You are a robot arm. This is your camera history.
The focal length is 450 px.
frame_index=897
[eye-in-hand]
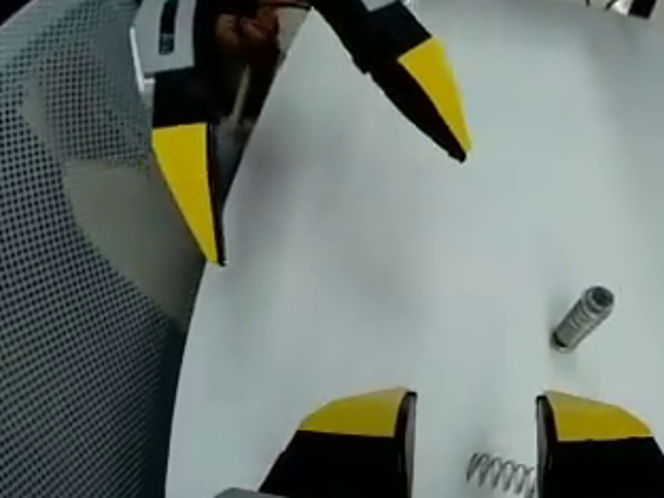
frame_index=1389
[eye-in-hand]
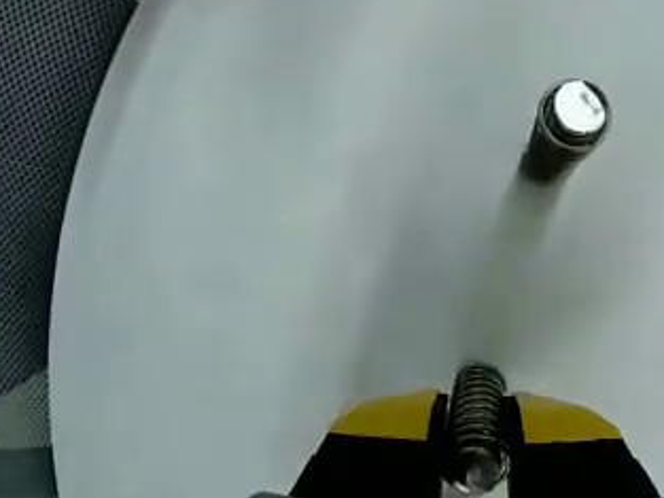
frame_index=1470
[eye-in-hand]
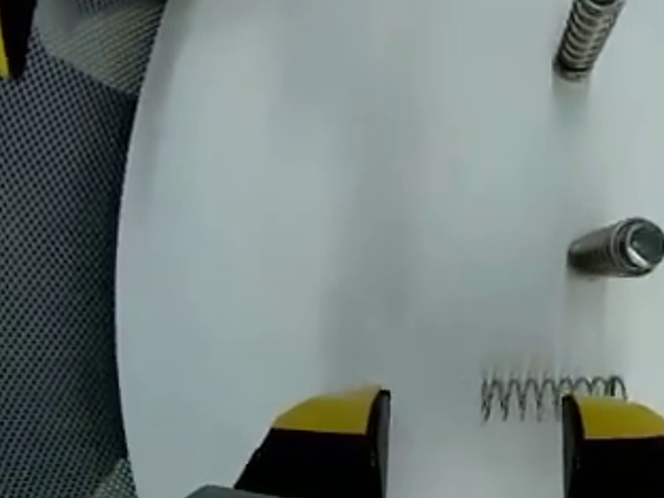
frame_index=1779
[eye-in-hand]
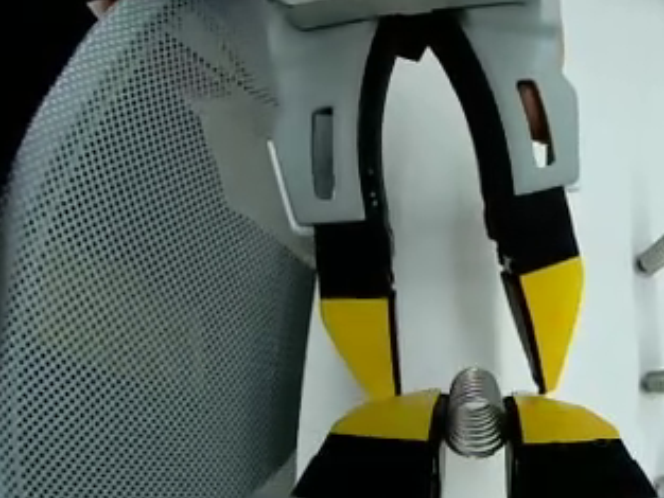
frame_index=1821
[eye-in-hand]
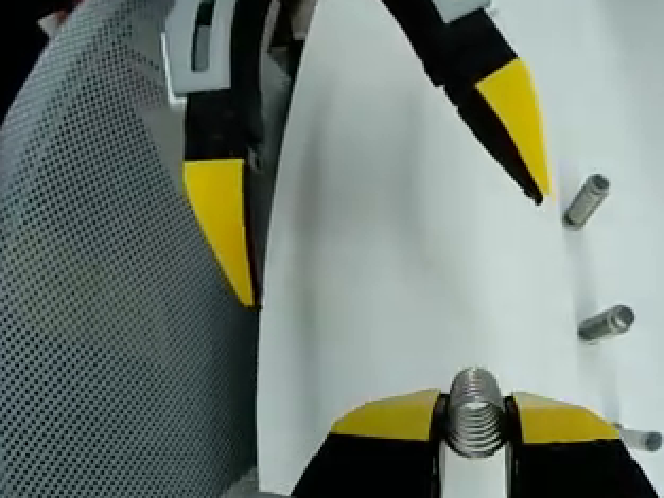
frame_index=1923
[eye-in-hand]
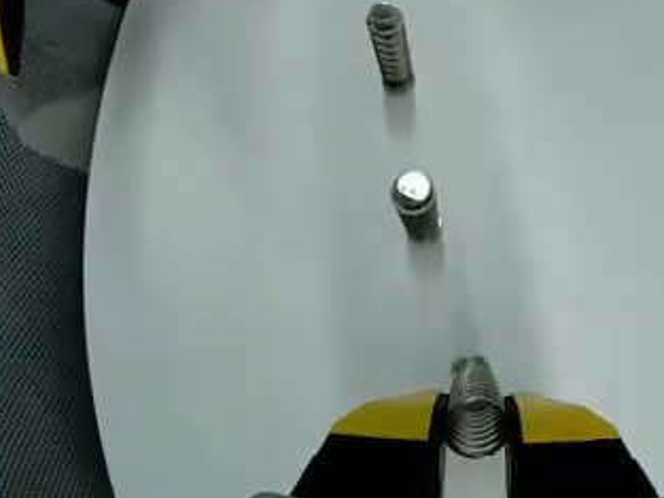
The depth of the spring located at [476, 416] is 10.8 centimetres.
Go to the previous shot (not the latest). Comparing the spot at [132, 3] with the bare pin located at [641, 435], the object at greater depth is the spot at [132, 3].
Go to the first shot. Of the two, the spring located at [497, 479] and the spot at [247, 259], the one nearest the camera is the spring located at [497, 479].
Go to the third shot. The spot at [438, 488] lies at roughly 15.2 centimetres from the camera.
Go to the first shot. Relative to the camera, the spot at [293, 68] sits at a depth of 36.1 centimetres.
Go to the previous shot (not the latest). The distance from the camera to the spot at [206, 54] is 13.4 centimetres.
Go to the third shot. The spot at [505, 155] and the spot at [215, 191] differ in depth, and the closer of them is the spot at [505, 155].
